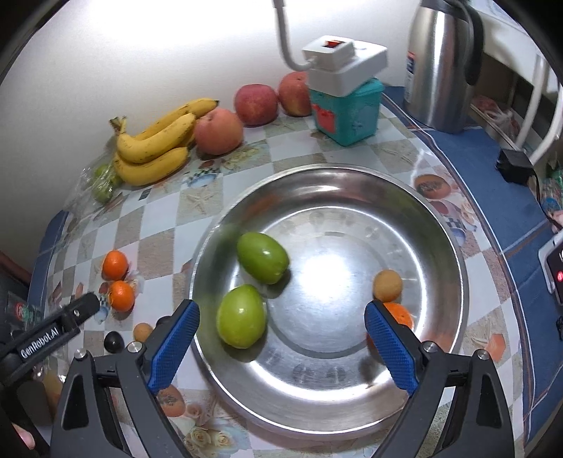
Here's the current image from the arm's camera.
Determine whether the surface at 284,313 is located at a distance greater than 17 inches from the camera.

No.

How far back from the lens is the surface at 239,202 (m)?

0.203 meters.

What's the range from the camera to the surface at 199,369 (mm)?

167 millimeters.

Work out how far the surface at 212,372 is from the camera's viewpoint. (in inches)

5.3 inches.

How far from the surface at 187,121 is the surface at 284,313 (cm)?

29.9 centimeters.

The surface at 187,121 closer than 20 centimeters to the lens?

No.

